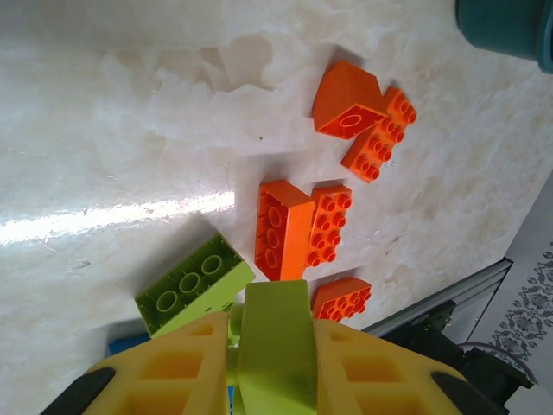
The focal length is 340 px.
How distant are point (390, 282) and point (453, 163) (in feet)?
0.477

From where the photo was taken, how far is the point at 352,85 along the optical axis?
185 millimetres

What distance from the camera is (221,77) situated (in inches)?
6.54

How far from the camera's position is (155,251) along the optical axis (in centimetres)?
19.2

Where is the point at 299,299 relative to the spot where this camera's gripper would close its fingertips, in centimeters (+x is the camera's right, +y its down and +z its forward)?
(0.7, -1.0, 0.1)

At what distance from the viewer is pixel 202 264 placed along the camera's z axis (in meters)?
0.201

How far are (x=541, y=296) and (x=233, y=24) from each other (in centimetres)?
75.5

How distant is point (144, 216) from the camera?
178 mm

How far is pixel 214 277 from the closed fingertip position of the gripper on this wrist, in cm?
10.7

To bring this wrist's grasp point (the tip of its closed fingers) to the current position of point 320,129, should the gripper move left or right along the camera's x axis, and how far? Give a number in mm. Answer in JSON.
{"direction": "right", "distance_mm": 29}

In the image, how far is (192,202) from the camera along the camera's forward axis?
0.191 metres

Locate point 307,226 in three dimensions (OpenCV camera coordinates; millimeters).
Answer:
(22, 10, 207)

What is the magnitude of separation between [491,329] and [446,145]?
1.954 feet

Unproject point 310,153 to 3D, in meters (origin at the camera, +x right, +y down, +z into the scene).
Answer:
(0.026, -0.037, 0.224)

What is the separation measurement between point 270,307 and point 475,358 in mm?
465

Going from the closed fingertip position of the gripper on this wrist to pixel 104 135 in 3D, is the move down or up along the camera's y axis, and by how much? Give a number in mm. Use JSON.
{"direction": "up", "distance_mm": 67}

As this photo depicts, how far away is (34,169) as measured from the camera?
14.0 centimetres

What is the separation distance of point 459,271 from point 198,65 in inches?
19.74

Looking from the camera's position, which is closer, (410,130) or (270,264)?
(270,264)

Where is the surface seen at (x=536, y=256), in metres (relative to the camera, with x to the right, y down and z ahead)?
(0.497, 0.086, 0.629)

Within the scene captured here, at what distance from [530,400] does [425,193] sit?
269mm

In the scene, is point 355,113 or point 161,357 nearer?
point 161,357

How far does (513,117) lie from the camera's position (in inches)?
14.53

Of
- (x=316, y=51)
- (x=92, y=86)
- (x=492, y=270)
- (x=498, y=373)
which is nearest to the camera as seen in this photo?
(x=92, y=86)

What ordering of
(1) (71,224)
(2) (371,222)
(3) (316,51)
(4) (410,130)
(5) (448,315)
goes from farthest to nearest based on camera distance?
(5) (448,315) > (2) (371,222) > (4) (410,130) > (3) (316,51) > (1) (71,224)

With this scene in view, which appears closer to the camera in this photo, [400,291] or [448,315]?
[400,291]

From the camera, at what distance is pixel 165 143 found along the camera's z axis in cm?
16.6
